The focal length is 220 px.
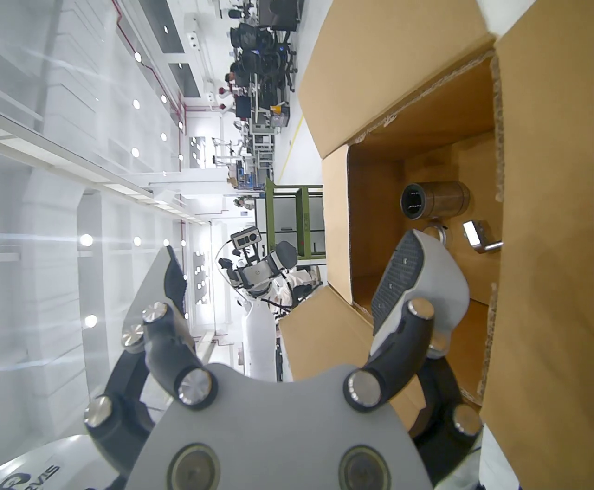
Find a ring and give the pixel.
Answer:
(441,232)

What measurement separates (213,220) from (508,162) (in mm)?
6766

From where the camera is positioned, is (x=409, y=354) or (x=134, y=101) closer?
(x=409, y=354)

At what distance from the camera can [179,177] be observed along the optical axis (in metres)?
5.234

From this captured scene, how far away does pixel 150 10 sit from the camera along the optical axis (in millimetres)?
4093

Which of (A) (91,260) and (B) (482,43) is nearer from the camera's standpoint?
(B) (482,43)

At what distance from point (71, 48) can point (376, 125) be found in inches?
199.95

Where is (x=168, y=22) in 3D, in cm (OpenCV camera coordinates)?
(-246.1, -438.9, 426.1)

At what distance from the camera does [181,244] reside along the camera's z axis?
6515mm

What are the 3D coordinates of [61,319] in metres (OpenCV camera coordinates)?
(-3.539, 1.337, 3.231)

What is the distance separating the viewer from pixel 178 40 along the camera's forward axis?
4514 mm

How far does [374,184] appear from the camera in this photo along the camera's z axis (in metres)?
0.408

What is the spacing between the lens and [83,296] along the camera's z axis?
3.720 meters

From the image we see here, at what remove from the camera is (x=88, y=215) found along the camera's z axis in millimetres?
3800

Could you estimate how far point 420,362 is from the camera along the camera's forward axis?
0.205ft

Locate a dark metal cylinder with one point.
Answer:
(436, 200)

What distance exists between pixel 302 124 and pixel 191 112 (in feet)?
13.556

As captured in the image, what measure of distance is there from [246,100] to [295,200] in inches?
100.18

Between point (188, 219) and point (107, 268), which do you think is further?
point (188, 219)
